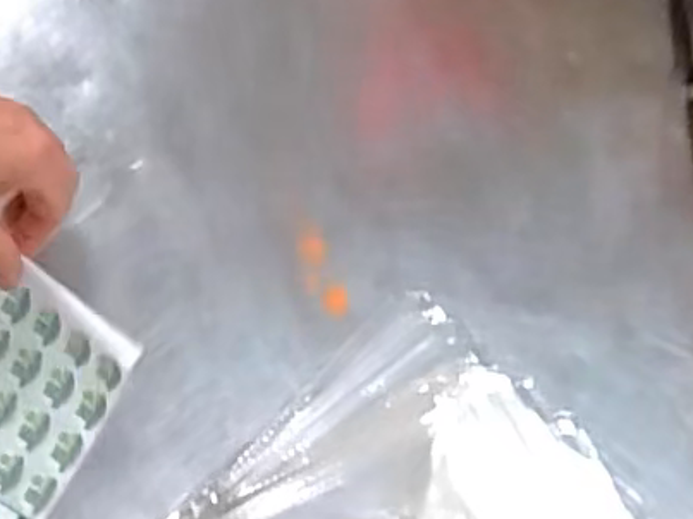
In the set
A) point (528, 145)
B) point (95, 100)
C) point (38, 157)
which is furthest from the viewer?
point (528, 145)

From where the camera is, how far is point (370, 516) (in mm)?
525

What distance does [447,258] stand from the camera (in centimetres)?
62.5

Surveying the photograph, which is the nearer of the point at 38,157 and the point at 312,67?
the point at 38,157

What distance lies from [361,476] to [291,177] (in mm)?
188

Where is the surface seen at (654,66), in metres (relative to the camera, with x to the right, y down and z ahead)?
(0.189, -0.122, 0.697)

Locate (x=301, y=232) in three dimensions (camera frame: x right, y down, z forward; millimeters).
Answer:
(-28, -16, 609)

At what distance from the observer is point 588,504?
596 millimetres

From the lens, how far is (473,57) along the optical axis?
66.6 cm

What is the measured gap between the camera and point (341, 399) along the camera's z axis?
0.570m

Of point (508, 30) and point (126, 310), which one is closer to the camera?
point (126, 310)

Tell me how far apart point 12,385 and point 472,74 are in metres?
0.349

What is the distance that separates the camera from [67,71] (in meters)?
0.593

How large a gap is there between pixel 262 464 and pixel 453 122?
0.821ft

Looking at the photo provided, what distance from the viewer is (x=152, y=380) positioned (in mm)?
552

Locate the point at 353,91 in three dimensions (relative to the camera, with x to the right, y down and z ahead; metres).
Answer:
(0.002, -0.104, 0.640)

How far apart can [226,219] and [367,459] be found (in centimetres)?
16.5

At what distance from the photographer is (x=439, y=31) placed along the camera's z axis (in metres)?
0.665

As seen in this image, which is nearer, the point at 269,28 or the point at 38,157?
the point at 38,157

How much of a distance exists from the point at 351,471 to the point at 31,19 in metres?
0.332

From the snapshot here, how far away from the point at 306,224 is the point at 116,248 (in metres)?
0.117

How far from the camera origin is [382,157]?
0.635 m

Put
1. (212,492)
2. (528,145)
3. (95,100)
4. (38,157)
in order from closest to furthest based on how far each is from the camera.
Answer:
(38,157) → (212,492) → (95,100) → (528,145)
